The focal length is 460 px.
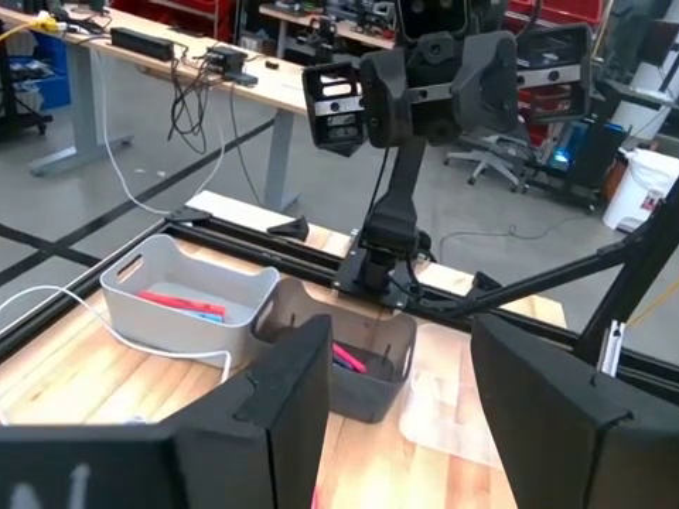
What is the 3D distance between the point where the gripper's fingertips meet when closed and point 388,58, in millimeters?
226

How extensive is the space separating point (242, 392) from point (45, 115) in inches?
142.18

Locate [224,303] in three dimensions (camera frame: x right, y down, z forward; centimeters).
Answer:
(-16.8, 7.2, 68.2)

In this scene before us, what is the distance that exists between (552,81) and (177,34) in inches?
101.17

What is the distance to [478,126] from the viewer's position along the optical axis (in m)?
0.259

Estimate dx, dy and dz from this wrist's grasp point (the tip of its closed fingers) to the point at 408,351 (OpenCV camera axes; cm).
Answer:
(7.3, 10.6, 48.1)

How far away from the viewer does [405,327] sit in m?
0.626

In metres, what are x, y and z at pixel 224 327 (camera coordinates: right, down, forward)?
(-0.132, 0.084, 0.536)

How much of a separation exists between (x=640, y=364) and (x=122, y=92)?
13.580 ft

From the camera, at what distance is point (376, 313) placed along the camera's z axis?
74.1cm

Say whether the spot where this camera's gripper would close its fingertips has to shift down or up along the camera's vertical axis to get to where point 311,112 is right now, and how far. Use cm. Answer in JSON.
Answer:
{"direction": "up", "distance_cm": 12.0}

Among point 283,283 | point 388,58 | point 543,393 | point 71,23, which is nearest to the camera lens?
point 543,393

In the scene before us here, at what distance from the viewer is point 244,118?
383.7cm

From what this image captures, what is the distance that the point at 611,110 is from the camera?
3455 millimetres

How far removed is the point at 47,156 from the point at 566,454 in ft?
10.509

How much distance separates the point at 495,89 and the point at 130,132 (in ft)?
11.318

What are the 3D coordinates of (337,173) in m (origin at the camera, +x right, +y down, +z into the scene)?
(-0.011, -0.588, 3.334)

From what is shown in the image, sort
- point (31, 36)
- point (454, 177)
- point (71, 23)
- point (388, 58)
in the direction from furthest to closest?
point (454, 177) → point (31, 36) → point (71, 23) → point (388, 58)

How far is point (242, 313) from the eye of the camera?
0.671 meters

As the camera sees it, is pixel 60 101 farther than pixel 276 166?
Yes

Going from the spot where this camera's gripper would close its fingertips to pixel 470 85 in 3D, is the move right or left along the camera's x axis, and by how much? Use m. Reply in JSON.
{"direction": "right", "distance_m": 0.055}

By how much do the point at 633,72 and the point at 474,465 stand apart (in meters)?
4.016

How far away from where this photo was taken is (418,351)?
0.682 metres

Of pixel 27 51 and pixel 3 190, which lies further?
pixel 27 51

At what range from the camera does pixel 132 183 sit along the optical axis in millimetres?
2700

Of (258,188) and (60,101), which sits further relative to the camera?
(60,101)

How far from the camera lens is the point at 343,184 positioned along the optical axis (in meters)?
3.211
